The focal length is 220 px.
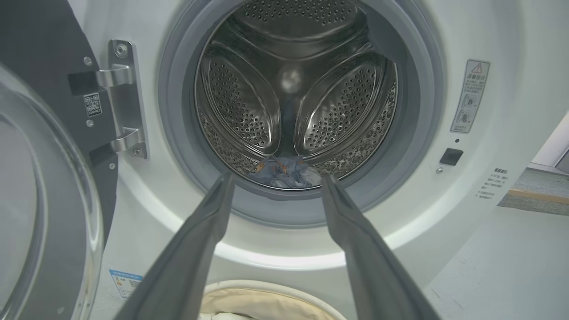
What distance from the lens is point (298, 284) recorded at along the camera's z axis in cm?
37.0

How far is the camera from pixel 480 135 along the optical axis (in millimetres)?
230

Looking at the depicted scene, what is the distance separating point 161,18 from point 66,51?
8.2 cm

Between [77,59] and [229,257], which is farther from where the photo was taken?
[229,257]

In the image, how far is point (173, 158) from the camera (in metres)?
0.26

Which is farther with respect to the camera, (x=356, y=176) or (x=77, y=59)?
(x=356, y=176)

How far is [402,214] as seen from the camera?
0.990 ft

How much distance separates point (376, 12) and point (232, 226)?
0.32 meters

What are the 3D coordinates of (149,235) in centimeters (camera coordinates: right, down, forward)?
(-19.9, 12.3, 32.1)

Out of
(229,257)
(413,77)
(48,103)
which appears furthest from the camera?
(229,257)

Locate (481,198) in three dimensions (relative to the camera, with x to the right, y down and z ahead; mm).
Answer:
(250, 56, 264)

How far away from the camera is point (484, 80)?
7.85 inches

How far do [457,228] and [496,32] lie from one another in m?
0.24

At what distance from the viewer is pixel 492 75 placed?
0.20 m

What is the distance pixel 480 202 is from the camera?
0.872 feet

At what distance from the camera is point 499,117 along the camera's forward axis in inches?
8.57

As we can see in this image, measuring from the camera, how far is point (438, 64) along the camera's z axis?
20.2cm

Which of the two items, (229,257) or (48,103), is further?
(229,257)

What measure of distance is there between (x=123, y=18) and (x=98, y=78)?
6.2cm

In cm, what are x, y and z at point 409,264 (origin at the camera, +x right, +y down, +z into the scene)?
(19.4, 16.8, 32.4)

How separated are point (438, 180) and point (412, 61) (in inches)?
5.91

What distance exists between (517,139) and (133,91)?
1.355ft

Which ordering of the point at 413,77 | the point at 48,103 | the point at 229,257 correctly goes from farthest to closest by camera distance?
1. the point at 229,257
2. the point at 413,77
3. the point at 48,103
